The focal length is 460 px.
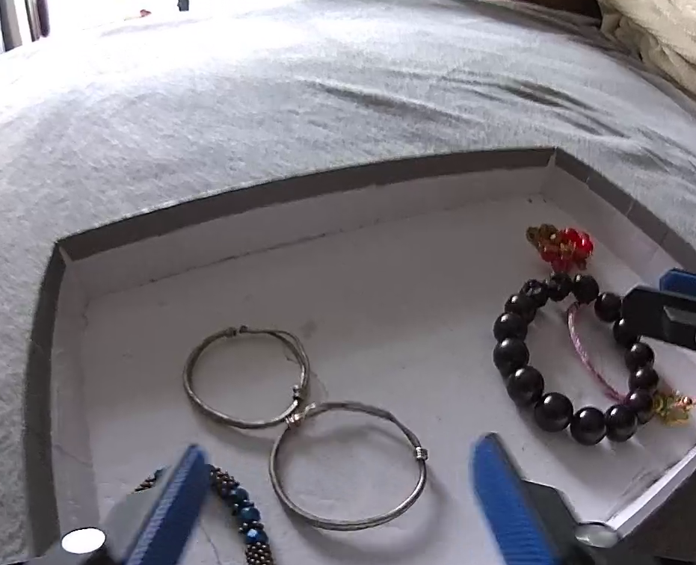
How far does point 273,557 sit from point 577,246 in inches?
8.06

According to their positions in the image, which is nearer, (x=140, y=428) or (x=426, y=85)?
(x=140, y=428)

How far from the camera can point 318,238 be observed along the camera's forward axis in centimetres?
23.3

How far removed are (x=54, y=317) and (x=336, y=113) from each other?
11.38 inches

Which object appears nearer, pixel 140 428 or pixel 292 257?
pixel 140 428

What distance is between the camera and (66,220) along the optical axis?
242mm

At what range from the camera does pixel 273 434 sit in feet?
0.487

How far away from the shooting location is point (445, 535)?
124mm

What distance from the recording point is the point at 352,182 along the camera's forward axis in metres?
0.227

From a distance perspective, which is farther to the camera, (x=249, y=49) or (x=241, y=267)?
(x=249, y=49)

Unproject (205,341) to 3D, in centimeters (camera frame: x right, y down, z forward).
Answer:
(-5.6, 2.2, 17.4)

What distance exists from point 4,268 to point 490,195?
0.290 metres

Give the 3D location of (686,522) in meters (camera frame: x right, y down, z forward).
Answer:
(0.131, 0.087, 0.123)

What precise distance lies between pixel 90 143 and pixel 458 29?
0.661 m

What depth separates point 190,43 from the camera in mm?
568

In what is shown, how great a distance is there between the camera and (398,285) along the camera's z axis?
21.0cm

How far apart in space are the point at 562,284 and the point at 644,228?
8.1 centimetres

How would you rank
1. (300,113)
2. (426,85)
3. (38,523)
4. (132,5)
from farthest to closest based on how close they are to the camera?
(132,5) → (426,85) → (300,113) → (38,523)

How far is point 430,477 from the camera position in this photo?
0.139 meters

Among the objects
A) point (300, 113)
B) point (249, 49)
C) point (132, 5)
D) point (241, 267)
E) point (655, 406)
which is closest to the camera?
point (655, 406)

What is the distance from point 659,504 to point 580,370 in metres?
0.087

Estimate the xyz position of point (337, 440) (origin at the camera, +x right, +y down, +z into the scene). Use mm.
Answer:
(-3, 53, 148)

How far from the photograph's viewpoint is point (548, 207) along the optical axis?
27.6 centimetres
